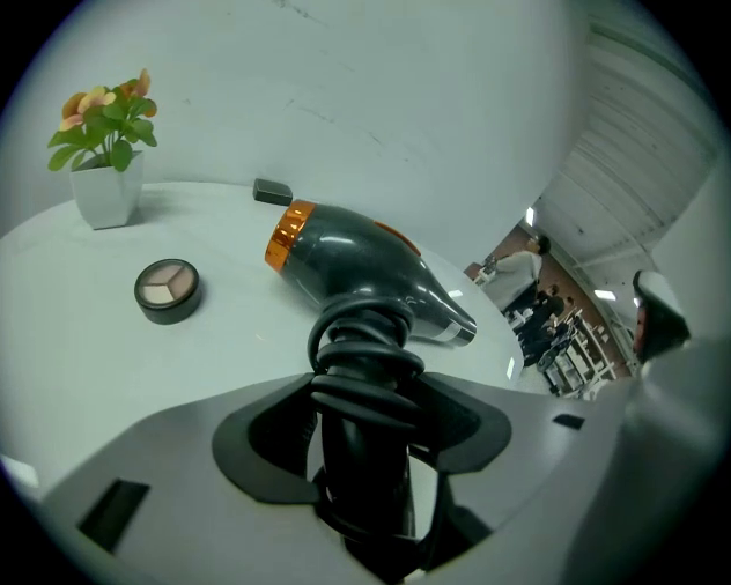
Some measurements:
Input: the depth at the spot at <388, 170>?
Output: About 37.1 cm
Input: Determine the distance from the small black box @ <271, 191> to the spot at <377, 245>.
Output: About 24.2 cm
Input: Tell me the distance between the spot at <388, 170> and the spot at <479, 347>.
Output: About 43.2 cm
Input: is the spot at <377, 245> further away than 9 cm from cam
Output: Yep
Input: Tell me the distance between the camera and the small black box @ <271, 191>.
Output: About 24.4 cm
Input: 37 cm — is the spot at <479, 347> closer than that to the camera?
Output: Yep
